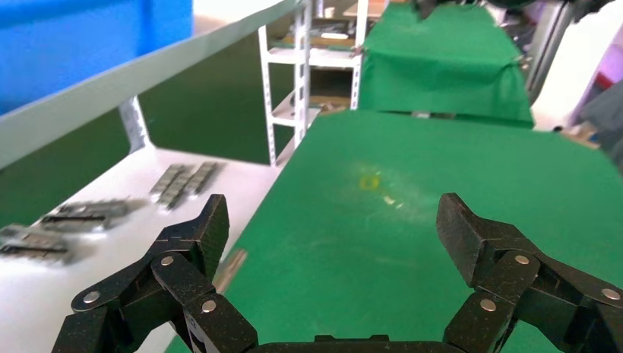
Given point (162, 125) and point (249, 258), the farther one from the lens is point (162, 125).
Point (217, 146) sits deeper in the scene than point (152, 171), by 1.28 m.
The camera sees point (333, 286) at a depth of 0.40 m.
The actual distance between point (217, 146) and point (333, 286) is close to 1.81 m.
